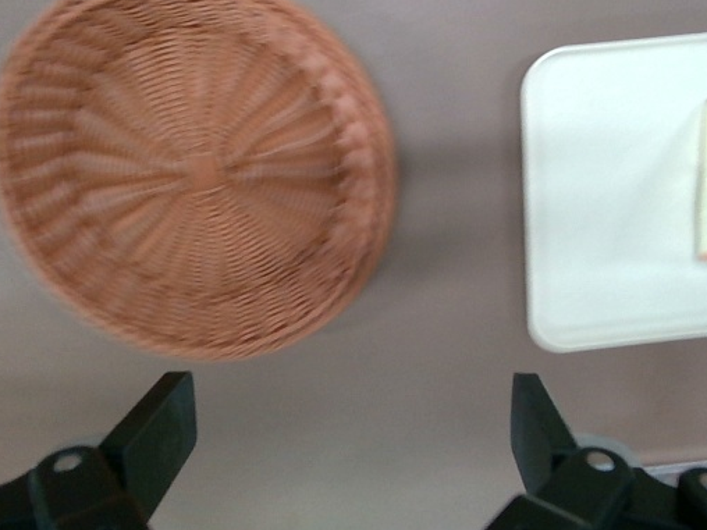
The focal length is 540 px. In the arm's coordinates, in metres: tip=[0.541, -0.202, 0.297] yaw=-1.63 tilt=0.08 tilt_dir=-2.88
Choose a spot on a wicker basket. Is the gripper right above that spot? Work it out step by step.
Wicker basket: at (194, 175)
Where the gripper would land: (370, 199)
Error right in the picture ≈ -0.143 m
Error up in the picture ≈ 0.014 m
Picture right, in the arm's axes = (cos(yaw), sin(yaw)) = (cos(-1.63), sin(-1.63)) = (-0.059, -0.998)
Picture up, in the arm's axes = (-sin(yaw), cos(yaw)) = (0.998, -0.059)
Move = error right × picture right + error up × picture up = -0.143 × (-0.059, -0.998) + 0.014 × (0.998, -0.059) = (0.022, 0.142) m
New position = tip + move = (0.541, -0.202) + (0.022, 0.142) = (0.563, -0.060) m
Length of the move = √(0.022² + 0.142²) = 0.144 m
Lined up (within 0.02 m)? 0.144 ≥ 0.02, so no
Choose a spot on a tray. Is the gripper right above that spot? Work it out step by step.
Tray: at (611, 110)
Where the gripper would land: (370, 199)
Error right in the picture ≈ 0.198 m
Error up in the picture ≈ 0.060 m
Picture right, in the arm's axes = (cos(yaw), sin(yaw)) = (cos(-1.63), sin(-1.63)) = (-0.059, -0.998)
Picture up, in the arm's axes = (-sin(yaw), cos(yaw)) = (0.998, -0.059)
Move = error right × picture right + error up × picture up = 0.198 × (-0.059, -0.998) + 0.060 × (0.998, -0.059) = (0.048, -0.201) m
New position = tip + move = (0.541, -0.202) + (0.048, -0.201) = (0.589, -0.403) m
Length of the move = √(0.048² + (-0.201)²) = 0.207 m
Lined up (within 0.02 m)? 0.207 ≥ 0.02, so no
